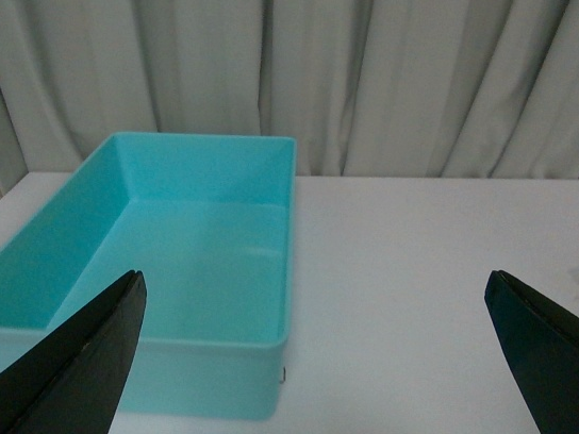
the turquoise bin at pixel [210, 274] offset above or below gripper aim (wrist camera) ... 24.8 centimeters down
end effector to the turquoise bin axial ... 27.6 centimeters
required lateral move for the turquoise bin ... left
